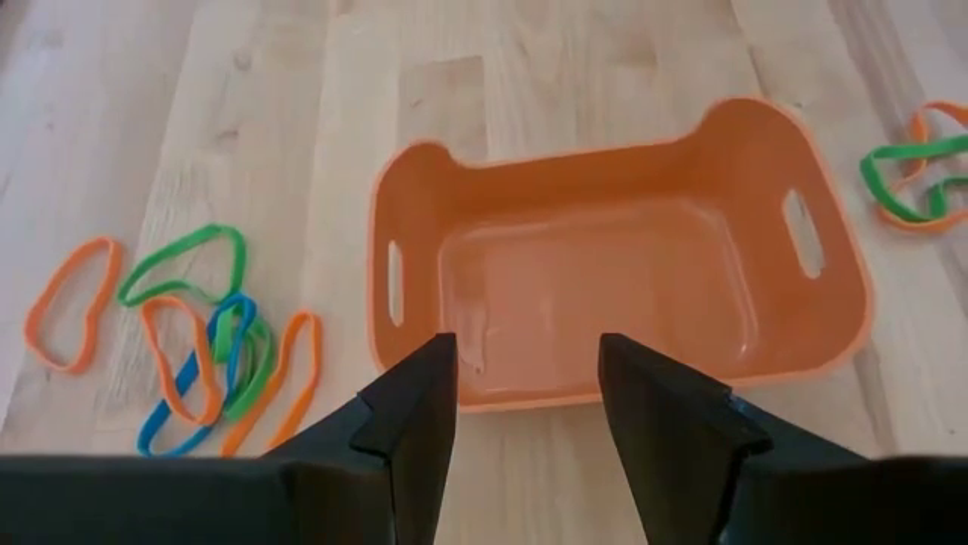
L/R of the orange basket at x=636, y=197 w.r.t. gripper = Right.
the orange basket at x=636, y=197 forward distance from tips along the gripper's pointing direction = 0.12 meters.
